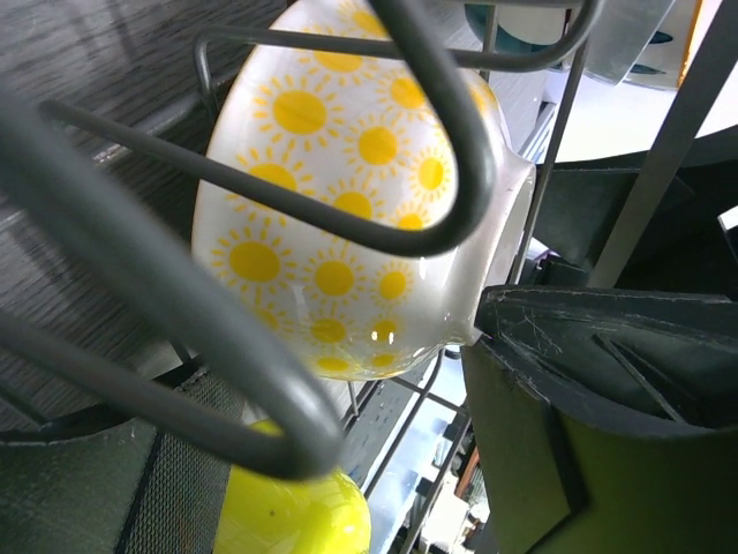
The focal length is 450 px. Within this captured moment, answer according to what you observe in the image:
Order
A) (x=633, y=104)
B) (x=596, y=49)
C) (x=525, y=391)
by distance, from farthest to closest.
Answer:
(x=633, y=104), (x=596, y=49), (x=525, y=391)

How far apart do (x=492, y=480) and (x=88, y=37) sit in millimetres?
132

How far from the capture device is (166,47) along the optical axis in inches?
3.98

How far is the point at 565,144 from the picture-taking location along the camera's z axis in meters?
0.673

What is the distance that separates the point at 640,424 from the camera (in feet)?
0.223

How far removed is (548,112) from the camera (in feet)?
1.984

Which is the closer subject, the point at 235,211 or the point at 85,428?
the point at 85,428

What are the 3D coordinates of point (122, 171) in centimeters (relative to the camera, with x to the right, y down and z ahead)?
(-5.7, -2.5, 10.3)

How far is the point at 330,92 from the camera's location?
0.096m

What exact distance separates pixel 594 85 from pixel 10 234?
0.677 meters

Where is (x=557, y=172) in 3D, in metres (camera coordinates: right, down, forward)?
(0.070, -0.040, 0.167)

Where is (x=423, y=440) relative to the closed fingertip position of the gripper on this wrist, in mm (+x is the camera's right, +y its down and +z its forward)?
(85, 226, 537)

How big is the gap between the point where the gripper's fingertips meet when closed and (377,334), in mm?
44

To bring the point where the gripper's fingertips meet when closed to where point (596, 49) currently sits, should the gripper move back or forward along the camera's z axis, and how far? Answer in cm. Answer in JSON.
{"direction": "forward", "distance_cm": 2.8}

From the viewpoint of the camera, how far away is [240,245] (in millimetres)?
95

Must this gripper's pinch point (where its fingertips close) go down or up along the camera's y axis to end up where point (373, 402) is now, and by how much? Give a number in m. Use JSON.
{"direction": "down", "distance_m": 0.080}

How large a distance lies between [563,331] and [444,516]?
1.022 meters

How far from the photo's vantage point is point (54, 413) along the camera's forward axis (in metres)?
0.109

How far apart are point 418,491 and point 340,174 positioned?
31.45 inches

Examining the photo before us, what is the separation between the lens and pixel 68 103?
0.286ft

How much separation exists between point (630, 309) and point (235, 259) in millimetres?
102

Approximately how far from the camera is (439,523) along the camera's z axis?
0.991 meters

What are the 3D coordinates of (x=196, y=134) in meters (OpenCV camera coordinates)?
(-0.045, -0.038, 0.117)

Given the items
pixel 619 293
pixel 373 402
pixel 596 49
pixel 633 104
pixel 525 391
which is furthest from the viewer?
pixel 633 104

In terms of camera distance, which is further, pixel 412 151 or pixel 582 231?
pixel 582 231

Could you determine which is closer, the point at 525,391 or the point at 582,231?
the point at 525,391

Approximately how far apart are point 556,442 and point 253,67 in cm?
9.4
